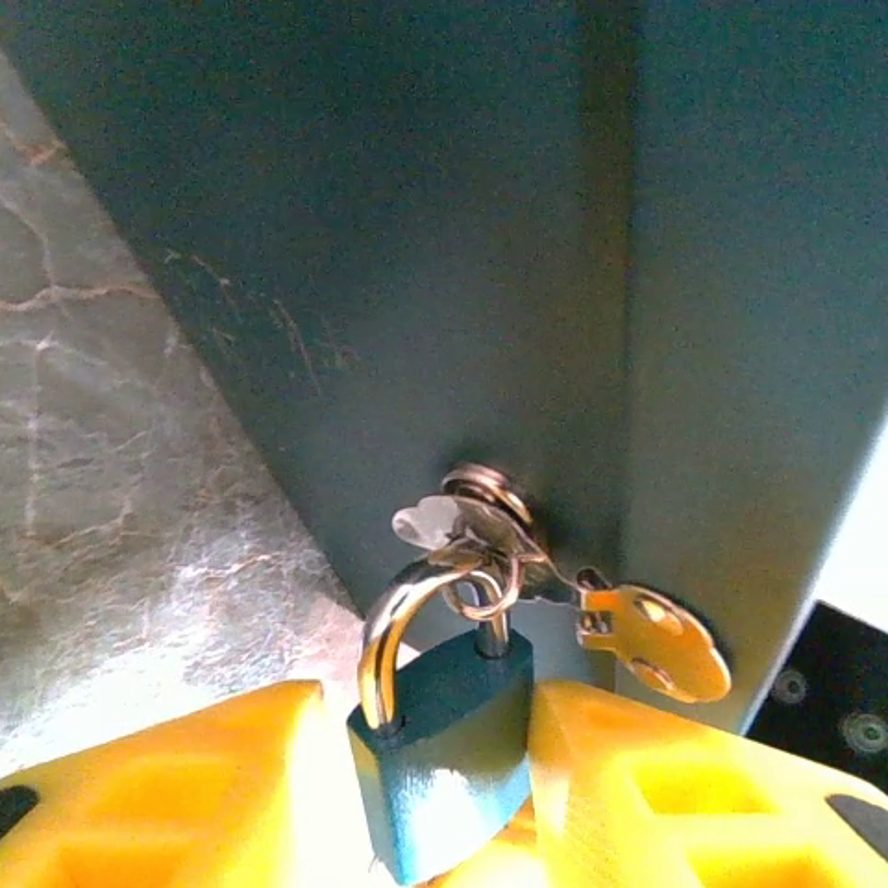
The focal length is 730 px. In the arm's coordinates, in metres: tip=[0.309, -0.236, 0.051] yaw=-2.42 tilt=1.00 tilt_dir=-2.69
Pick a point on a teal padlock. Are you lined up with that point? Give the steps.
Teal padlock: pixel (446, 759)
Where the gripper would land if lowered straight down: (208, 582)
Offset right in the image ≈ -0.005 m (measured in the arm's xy plane; from this camera angle, the point appears right of the landing spot)
Offset up in the image ≈ 0.003 m
Image right, in the arm's axes = (cos(yaw), sin(yaw)) = (cos(-2.42), sin(-2.42)) = (-0.751, -0.661)
Image up, in the arm's axes = (-sin(yaw), cos(yaw)) = (0.661, -0.751)
Move = offset right · image right + offset up · image up = -0.005 · (-0.751, -0.661) + 0.003 · (0.661, -0.751) = (0.006, 0.001) m
Target = tip + move = (0.309, -0.236) + (0.006, 0.001) = (0.315, -0.235) m
Length of the move = √(0.006² + 0.001²) = 0.006 m
Lined up (within 0.02 m)? 0.006 < 0.02, so yes
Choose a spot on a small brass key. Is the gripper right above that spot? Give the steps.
Small brass key: pixel (659, 642)
Where the gripper would land if lowered straight down: (208, 582)
Offset right in the image ≈ 0.015 m
Offset up in the image ≈ 0.015 m (measured in the arm's xy plane; from this camera angle, the point appears below the landing spot)
Image right, in the arm's axes = (cos(yaw), sin(yaw)) = (cos(-2.42), sin(-2.42)) = (-0.751, -0.661)
Image up, in the arm's axes = (-sin(yaw), cos(yaw)) = (0.661, -0.751)
Move = offset right · image right + offset up · image up = 0.015 · (-0.751, -0.661) + 0.015 · (0.661, -0.751) = (-0.001, -0.021) m
Target = tip + move = (0.309, -0.236) + (-0.001, -0.021) = (0.308, -0.257) m
Length of the move = √((-0.001)² + (-0.021)²) = 0.021 m
Lined up (within 0.02 m)? 0.021 ≥ 0.02, so no
